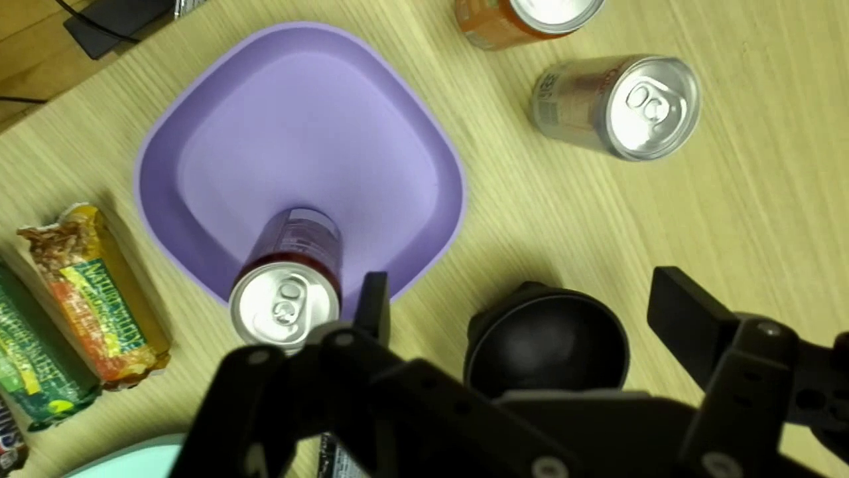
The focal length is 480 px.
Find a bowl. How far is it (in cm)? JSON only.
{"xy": [554, 342], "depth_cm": 38.6}
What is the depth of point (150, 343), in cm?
32.9
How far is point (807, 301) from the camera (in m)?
0.44
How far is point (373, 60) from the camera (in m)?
0.29
